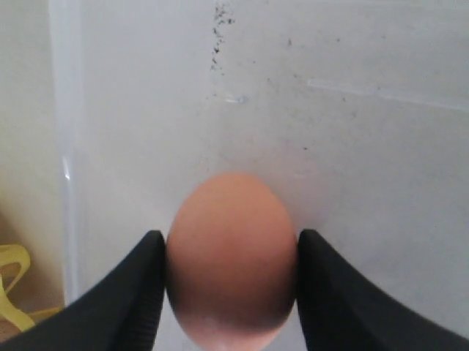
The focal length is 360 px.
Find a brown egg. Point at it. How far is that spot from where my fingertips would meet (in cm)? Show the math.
Where the fingertips would meet: at (231, 255), depth: about 12.0 cm
Brown egg: at (231, 248), depth: about 9.8 cm
Forward = object depth - fingertip depth = 9.8 - 12.0 = -2.2 cm
Right of the fingertips: about 0.0 cm
Down from the fingertips: about -0.8 cm
Straight-line distance = sqrt(forward^2 + right^2 + down^2) = sqrt((-2.2)^2 + 0.0^2 + (-0.8)^2) = 2.3 cm
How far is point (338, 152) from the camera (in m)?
0.118
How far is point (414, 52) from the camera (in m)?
0.101
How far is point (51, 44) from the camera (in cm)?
17.0
